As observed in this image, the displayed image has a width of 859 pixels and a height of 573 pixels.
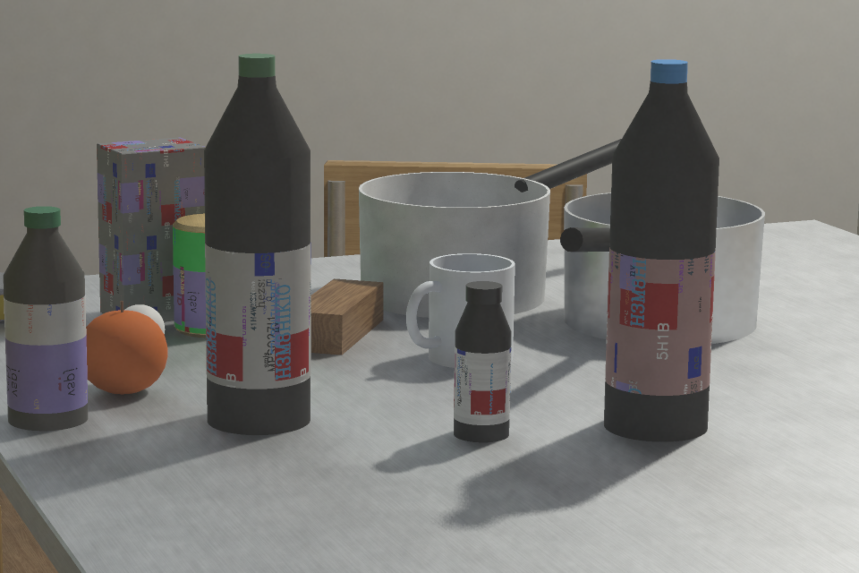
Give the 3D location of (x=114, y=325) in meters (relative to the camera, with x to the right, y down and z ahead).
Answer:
(-0.274, 0.034, 1.907)

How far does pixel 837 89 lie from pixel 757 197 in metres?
0.270

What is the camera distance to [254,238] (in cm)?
178.5

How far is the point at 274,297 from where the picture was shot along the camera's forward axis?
1.799 metres

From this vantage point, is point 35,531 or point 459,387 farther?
point 459,387

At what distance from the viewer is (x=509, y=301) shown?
203.8 centimetres

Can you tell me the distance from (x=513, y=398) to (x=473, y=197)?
1.591 ft

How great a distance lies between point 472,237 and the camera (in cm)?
219.6

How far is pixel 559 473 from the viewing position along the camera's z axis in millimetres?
1736

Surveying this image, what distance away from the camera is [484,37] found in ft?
14.559

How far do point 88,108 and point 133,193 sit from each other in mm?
2402

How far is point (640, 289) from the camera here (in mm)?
1795

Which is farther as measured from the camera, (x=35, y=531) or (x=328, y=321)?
(x=328, y=321)

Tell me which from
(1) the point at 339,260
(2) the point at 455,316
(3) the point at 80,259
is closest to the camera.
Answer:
(2) the point at 455,316

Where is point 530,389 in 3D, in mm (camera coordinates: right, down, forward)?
(91, 92, 1970)

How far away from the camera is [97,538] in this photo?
1576 millimetres

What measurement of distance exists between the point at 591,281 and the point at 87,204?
255.5cm
